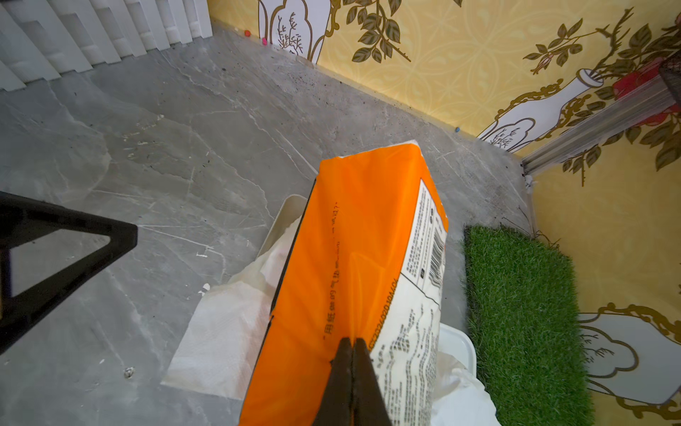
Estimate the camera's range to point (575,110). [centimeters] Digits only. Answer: 51.6
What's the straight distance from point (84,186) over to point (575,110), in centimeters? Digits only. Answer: 86.7
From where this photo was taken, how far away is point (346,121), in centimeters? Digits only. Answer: 47.4
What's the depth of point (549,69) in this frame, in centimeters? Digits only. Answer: 45.8
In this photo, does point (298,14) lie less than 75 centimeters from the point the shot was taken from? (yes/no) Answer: Yes
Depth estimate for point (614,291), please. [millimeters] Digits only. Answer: 427
